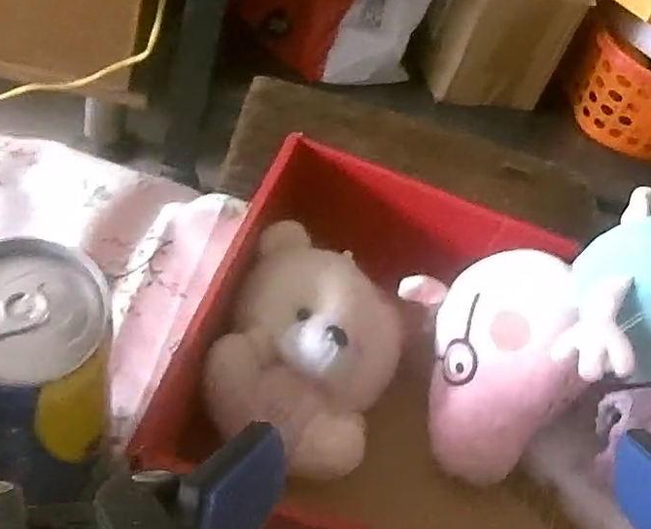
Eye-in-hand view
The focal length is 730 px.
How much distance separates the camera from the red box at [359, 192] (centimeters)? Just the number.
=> 35.4
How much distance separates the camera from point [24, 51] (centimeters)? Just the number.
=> 60.9
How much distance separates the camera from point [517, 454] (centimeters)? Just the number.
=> 30.0
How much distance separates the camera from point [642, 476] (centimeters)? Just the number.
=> 11.3
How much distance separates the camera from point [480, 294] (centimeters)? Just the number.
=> 30.3
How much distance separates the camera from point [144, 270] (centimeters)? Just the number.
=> 35.5
